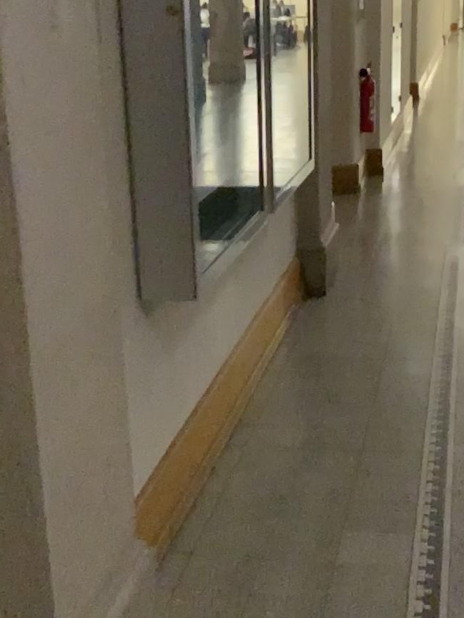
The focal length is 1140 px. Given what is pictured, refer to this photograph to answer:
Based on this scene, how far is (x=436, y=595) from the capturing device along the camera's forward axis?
9.48 ft

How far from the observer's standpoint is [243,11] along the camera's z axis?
393 cm

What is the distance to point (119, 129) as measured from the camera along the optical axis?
2751mm

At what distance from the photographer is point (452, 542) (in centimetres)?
317

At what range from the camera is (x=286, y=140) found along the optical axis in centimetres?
485

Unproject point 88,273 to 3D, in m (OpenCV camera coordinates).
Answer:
(-0.29, -0.07, 2.28)

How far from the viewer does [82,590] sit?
2.28 m

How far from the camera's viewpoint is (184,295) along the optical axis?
3190 millimetres

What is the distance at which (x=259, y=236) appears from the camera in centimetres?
449

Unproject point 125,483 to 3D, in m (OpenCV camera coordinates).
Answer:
(-0.26, 0.43, 2.78)

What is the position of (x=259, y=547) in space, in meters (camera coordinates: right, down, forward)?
(0.08, 0.67, 3.18)

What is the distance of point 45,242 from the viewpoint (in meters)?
2.08
